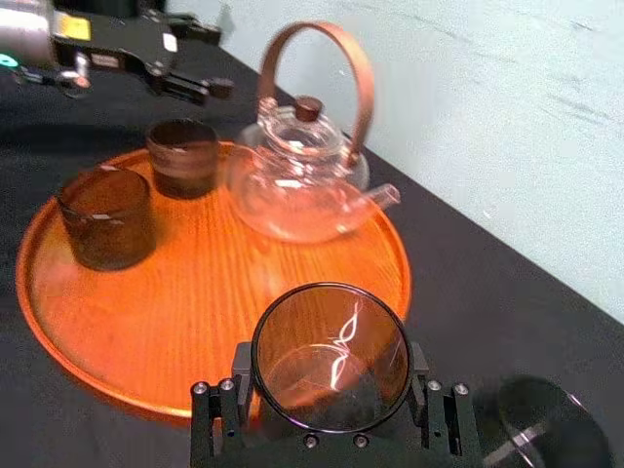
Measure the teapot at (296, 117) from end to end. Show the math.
Actual size ≈ 18.7 cm
Endpoints: (278, 34), (324, 240)
Apparent size = √((324 − 278)² + (240 − 34)²) = 211 px
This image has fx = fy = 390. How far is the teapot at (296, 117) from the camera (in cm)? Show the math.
Depth = focal length × actual size ÷ apparent size = 390 × 18.7 ÷ 211 = 34.6 cm
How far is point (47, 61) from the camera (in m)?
0.330
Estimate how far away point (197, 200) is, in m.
0.404
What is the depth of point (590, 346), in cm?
35.4
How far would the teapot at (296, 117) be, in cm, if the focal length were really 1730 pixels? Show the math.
Depth = focal length × actual size ÷ apparent size = 1730 × 18.7 ÷ 211 = 153.3 cm
